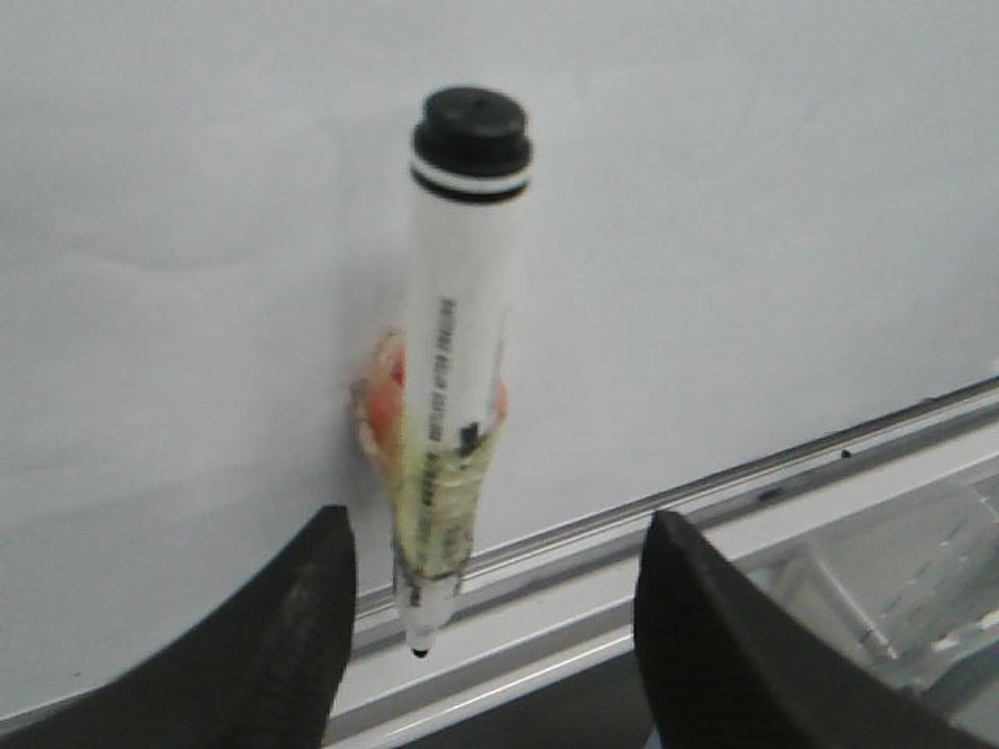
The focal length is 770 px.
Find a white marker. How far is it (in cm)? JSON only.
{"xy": [470, 144], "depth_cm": 9.6}
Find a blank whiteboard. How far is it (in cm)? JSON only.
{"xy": [757, 266], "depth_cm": 17.3}
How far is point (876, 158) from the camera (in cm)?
16.4
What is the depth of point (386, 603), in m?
0.207
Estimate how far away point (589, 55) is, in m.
0.119
